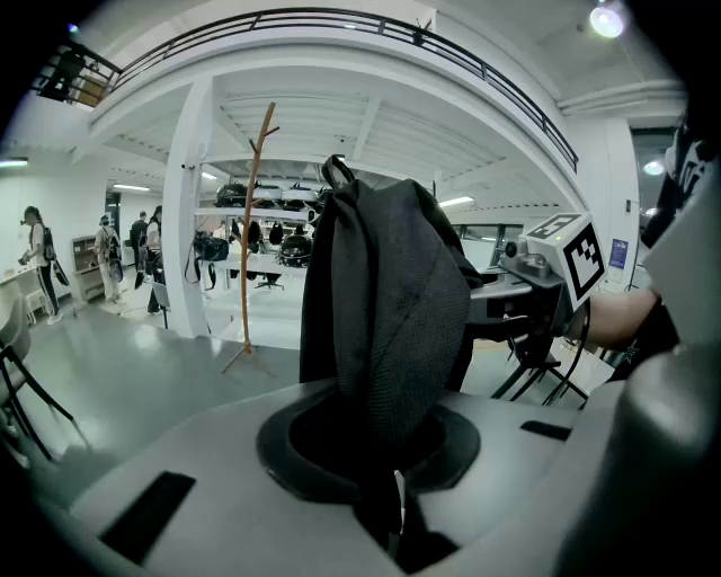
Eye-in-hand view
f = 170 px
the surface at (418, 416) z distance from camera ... 6.6cm
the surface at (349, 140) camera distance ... 218.1cm
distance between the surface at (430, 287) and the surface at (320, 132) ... 311.3cm
